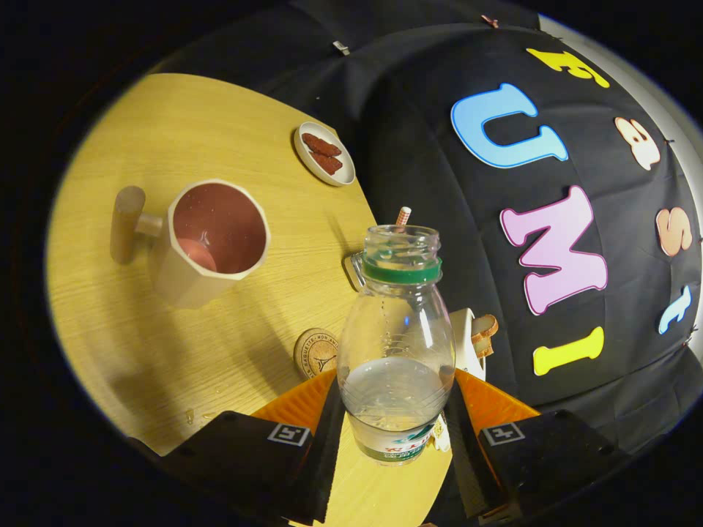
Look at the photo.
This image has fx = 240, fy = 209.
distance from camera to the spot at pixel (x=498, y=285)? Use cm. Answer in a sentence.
The spot at pixel (x=498, y=285) sits 57.0cm from the camera.

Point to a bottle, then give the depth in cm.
(x=397, y=343), 8.9cm

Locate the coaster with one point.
(x=315, y=352)

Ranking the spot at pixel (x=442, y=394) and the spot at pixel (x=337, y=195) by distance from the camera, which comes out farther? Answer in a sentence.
Of the spot at pixel (x=442, y=394) and the spot at pixel (x=337, y=195), the one farther from the camera is the spot at pixel (x=337, y=195).

